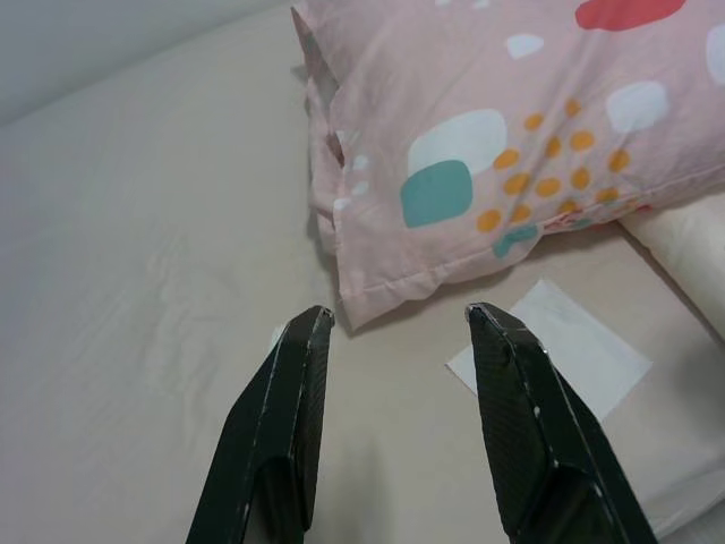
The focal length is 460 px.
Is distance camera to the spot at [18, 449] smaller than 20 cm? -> No.
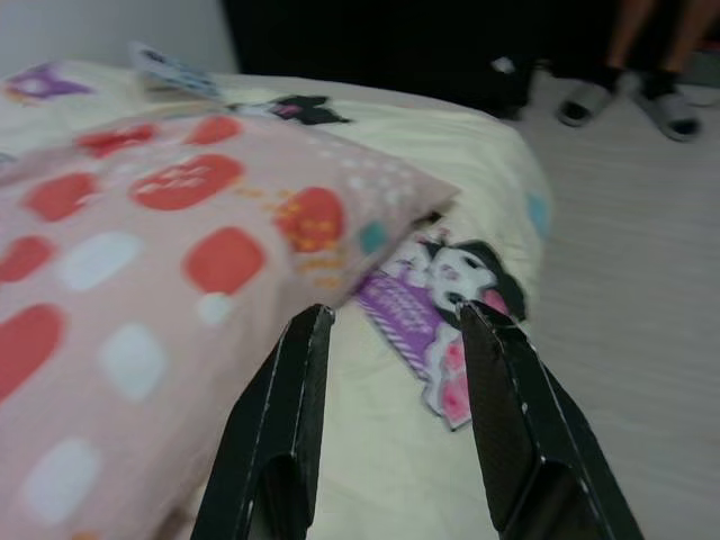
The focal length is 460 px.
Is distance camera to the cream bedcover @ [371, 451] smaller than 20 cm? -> No.
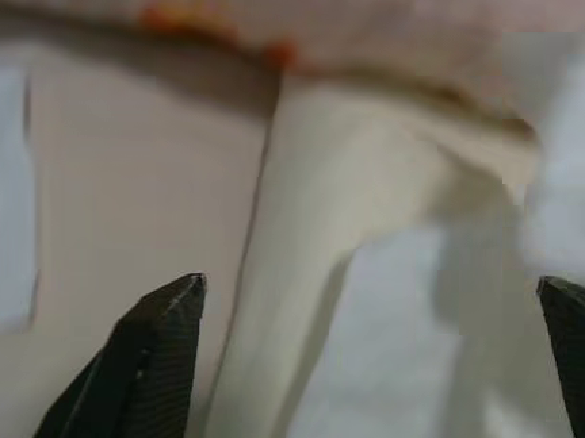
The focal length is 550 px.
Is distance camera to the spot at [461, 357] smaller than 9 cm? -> No.
